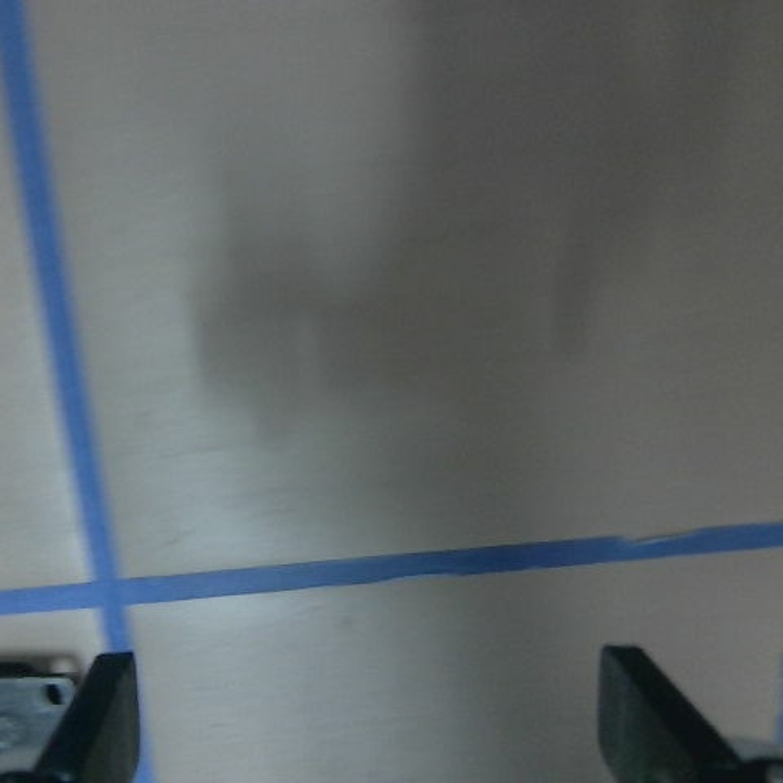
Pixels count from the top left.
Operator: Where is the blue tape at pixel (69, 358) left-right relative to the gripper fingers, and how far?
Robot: My estimate is 0.09 m left.
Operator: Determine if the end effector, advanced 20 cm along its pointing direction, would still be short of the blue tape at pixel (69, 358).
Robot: nope
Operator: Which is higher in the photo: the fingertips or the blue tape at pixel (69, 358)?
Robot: The blue tape at pixel (69, 358) is higher in the photo.
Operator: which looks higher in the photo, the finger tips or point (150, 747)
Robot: The finger tips are higher in the photo.
